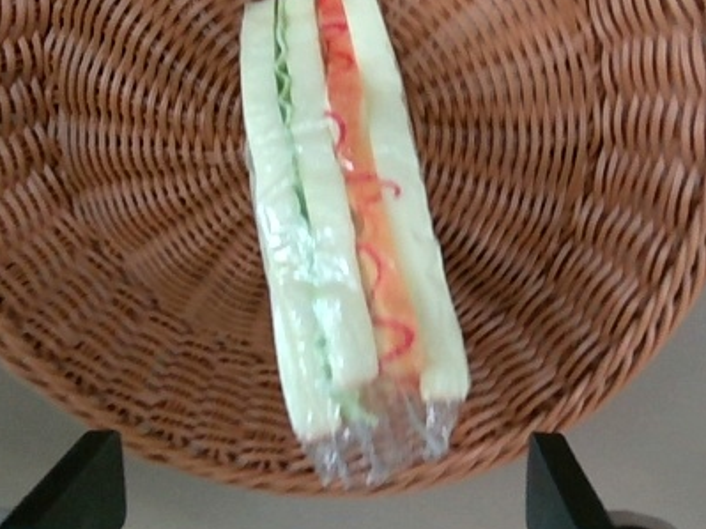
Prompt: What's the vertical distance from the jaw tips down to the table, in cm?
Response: 13.9 cm.

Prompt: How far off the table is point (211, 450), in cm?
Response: 5.0 cm.

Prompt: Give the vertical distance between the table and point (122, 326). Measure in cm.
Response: 2.6 cm.

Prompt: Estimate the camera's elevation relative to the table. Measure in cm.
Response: 27.0 cm.

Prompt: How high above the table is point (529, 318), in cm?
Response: 1.8 cm.

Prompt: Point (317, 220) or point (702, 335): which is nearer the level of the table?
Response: Point (702, 335).

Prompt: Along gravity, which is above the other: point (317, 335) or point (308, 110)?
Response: Point (317, 335).

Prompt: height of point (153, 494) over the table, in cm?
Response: 0.0 cm.

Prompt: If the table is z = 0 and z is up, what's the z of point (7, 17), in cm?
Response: 2.3 cm.

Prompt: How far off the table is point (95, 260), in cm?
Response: 1.6 cm.

